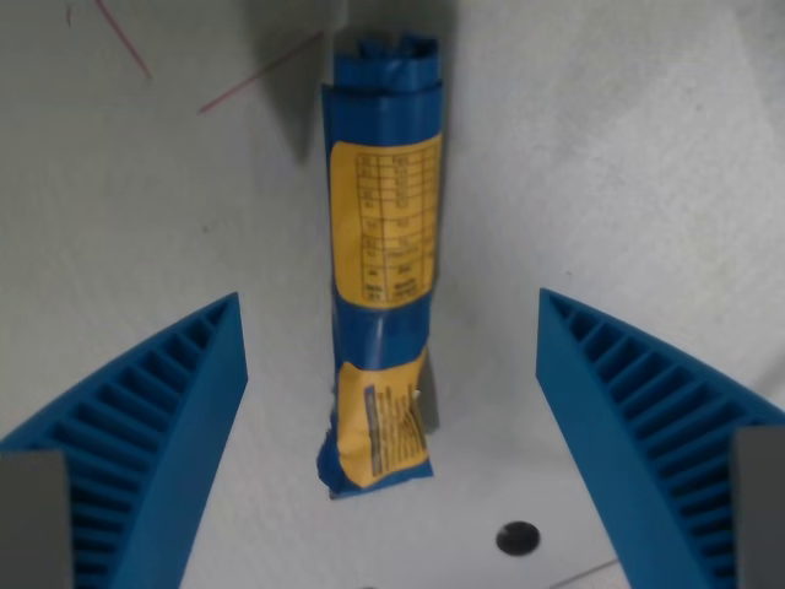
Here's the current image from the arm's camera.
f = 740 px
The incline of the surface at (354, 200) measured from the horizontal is 36°.
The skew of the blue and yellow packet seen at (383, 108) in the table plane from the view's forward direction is 1°.
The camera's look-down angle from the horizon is 65°.
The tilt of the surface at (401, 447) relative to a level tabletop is 30°.
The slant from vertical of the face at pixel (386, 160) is 78°.
